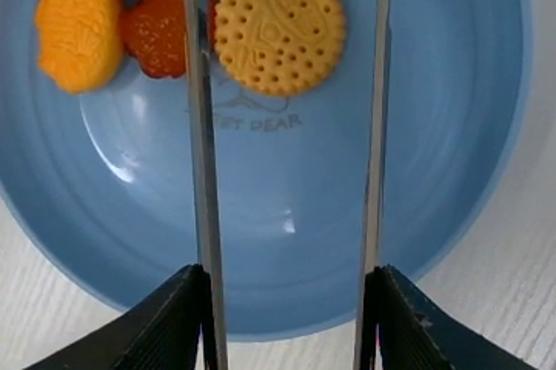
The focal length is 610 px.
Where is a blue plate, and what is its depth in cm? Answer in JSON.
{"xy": [91, 171], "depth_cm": 23.8}
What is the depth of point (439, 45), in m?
0.215
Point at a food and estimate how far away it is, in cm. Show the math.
Location: (279, 11)
Edge pixels: (216, 28), (345, 28)
Size in pixels = 345 - 216 = 129 px
Actual size ≈ 4.6 cm
Distance = focal length * actual size / size in pixels = 610 * 4.6 / 129 = 21.8 cm
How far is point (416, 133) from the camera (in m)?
0.219
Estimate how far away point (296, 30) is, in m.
0.213
